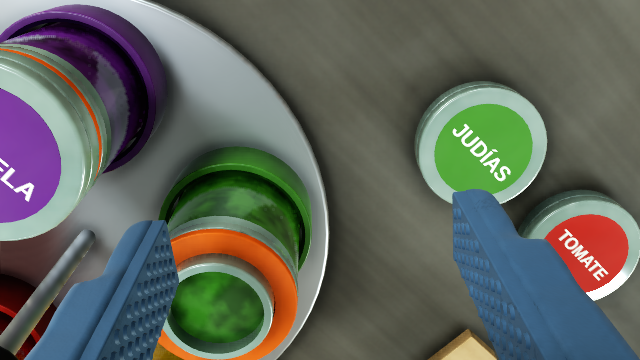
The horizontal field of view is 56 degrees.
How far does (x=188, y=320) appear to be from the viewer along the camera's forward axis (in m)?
0.216

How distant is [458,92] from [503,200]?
5.6cm

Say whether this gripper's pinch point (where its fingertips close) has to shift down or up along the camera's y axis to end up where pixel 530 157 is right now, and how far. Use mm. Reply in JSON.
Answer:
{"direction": "up", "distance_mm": 26}

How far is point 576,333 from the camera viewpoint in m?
0.100

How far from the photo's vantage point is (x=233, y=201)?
22.8 cm

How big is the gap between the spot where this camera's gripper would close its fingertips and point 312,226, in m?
0.122

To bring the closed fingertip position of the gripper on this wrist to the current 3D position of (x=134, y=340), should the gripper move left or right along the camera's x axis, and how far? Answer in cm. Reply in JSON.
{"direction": "left", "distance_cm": 3.7}

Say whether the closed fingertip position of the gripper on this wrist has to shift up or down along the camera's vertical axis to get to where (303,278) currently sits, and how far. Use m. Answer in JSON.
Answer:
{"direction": "down", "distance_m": 0.033}

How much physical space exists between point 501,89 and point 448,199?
0.055 metres

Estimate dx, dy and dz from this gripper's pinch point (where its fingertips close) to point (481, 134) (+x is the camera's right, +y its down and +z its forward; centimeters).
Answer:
(7.4, -3.6, 10.3)

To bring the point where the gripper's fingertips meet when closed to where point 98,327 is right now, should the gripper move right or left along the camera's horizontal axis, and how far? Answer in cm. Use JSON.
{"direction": "left", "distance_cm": 4.1}

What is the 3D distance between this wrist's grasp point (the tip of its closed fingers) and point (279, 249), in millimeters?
52

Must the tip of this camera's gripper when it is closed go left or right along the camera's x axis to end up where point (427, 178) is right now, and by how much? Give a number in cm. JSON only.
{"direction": "right", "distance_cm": 5.1}

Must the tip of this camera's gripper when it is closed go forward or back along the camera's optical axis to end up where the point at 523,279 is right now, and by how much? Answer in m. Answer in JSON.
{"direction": "back", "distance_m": 0.047}

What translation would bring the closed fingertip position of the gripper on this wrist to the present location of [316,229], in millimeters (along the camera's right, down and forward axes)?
(0, 8, 122)

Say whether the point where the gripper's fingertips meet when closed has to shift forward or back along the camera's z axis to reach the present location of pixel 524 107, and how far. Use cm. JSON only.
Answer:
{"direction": "forward", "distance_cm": 9.9}

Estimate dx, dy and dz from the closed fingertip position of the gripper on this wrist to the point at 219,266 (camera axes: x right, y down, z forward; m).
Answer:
(-0.031, 0.013, 0.038)

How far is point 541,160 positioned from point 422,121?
0.057 meters

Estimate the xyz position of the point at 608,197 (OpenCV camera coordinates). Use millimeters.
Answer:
(139, 8, 290)

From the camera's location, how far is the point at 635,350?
330 millimetres
